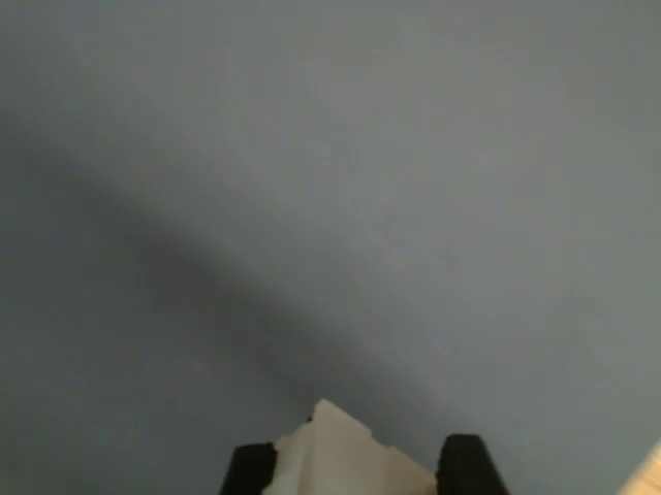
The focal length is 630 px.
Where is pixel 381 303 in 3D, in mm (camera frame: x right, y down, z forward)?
(19, 21, 236)

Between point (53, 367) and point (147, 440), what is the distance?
44 mm

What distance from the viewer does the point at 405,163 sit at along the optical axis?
0.745 feet

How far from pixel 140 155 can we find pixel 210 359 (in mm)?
79

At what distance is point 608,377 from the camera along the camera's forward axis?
0.247m

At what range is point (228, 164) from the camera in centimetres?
22.3

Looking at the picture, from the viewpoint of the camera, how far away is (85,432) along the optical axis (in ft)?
0.780

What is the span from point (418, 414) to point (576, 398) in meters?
0.062

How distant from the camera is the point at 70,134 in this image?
21.8 centimetres

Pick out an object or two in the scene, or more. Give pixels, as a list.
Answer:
- white terminal [346,459]

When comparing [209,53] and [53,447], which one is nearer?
[209,53]

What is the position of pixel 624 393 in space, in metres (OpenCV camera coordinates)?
(0.115, 0.057, 0.249)

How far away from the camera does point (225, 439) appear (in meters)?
0.242

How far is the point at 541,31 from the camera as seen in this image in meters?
0.222

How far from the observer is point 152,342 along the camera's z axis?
0.764 ft

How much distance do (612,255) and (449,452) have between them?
0.164 m
